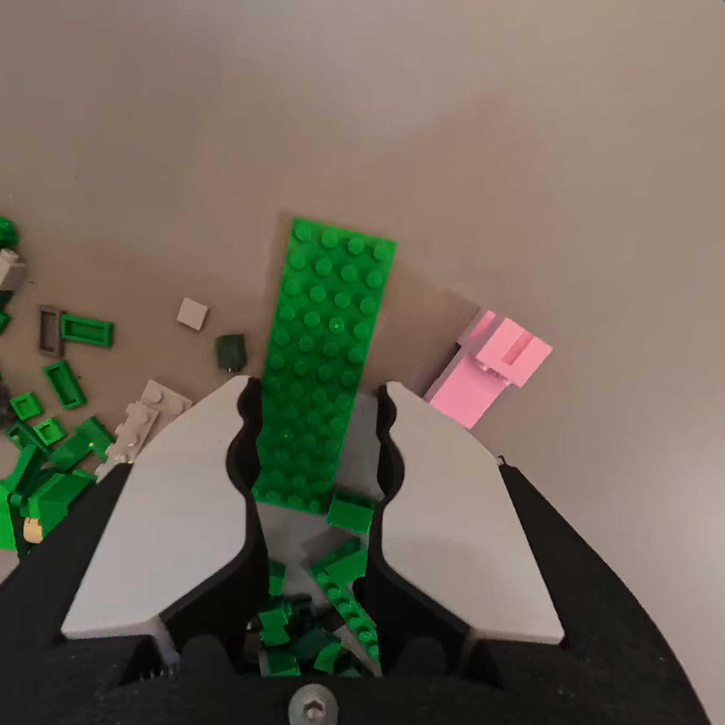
how far apart the point at (252, 284) and the point at (456, 231)
Give it in centimeters. A rough figure will do. Answer in a sentence.
From the point at (252, 284) to the point at (456, 231) it is 7cm.
Tell me the distance from the viewpoint to the point at (252, 284). Give it in centimeters. A rough figure will do. Answer in a sentence.
Judging by eye, the point at (252, 284) is 14cm from the camera.
Please report the distance between the lens and the point at (296, 517). Give it in centimeters. A rough figure will do. Tell me briefly.
The point at (296, 517) is at a depth of 15cm.
What distance is the long green studded plate located at (324, 349) from the camera at (centimeters)? A rough figure will do. Answer in a sentence.
From where the picture was taken, the long green studded plate located at (324, 349) is about 14cm away.
What's the length of the vector from the long green studded plate located at (324, 349) to the point at (682, 138) (centimeters)? A rough figure will do. Answer in a sentence.
Taking depth into account, the long green studded plate located at (324, 349) and the point at (682, 138) are 12cm apart.
